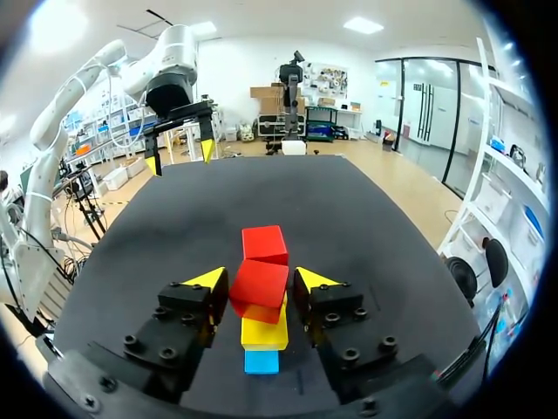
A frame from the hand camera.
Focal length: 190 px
the spot at pixel (375, 180) observed depth (meters): 2.16
camera range to the spot at pixel (286, 65) (meters): 1.90
shallower of the spot at pixel (343, 134) and the spot at pixel (296, 85): spot at pixel (296, 85)
depth at the spot at pixel (391, 188) (meters): 1.96
the spot at pixel (406, 133) depth value (meters): 2.96
measured depth of the spot at pixel (128, 154) (meters): 3.03
Euclidean the spot at pixel (296, 85)–the spot at pixel (406, 133) (meters): 2.84
the spot at pixel (375, 180) to the spot at pixel (343, 134) dist (meters): 2.16
